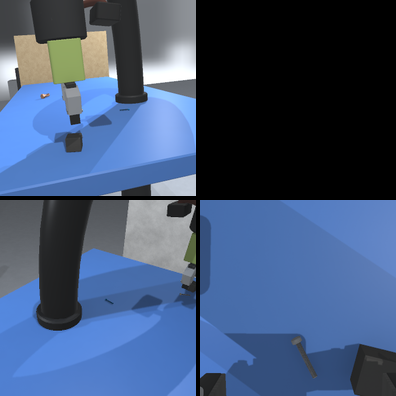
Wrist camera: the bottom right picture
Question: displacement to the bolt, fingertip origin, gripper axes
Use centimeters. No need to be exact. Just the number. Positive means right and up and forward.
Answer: [0, 0, 4]

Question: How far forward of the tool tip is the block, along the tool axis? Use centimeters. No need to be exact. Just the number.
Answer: 2

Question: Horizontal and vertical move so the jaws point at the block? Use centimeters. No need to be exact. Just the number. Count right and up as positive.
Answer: [3, 0]

